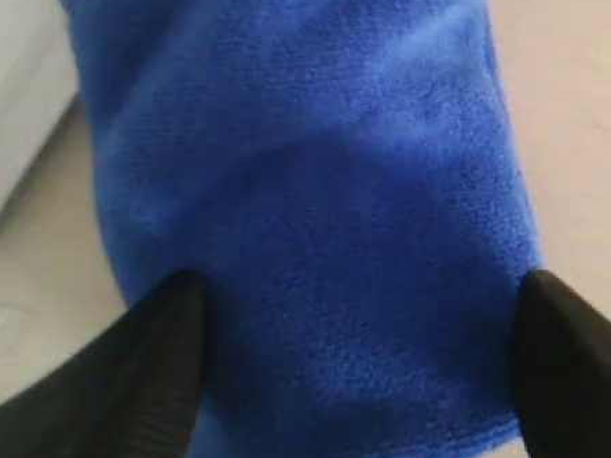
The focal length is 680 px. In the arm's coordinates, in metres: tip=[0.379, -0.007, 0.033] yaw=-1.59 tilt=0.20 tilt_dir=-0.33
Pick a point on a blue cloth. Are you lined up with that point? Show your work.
Blue cloth: pixel (275, 3)
Where the gripper would land: (366, 319)
Error right in the picture ~ -0.017 m
Error up in the picture ~ 0.055 m
Picture right, in the arm's axes = (cos(yaw), sin(yaw)) = (cos(-1.59), sin(-1.59)) = (-0.019, -1.000)
Picture up, in the arm's axes = (-sin(yaw), cos(yaw)) = (1.000, -0.019)
Move = error right * picture right + error up * picture up = -0.017 * (-0.019, -1.000) + 0.055 * (1.000, -0.019) = (0.055, 0.016) m
Target = tip + move = (0.379, -0.007) + (0.055, 0.016) = (0.434, 0.009) m
Distance to move = sqrt(0.055**2 + 0.016**2) = 0.057 m
Lined up (within 0.02 m)? 0.057 >= 0.02, so no
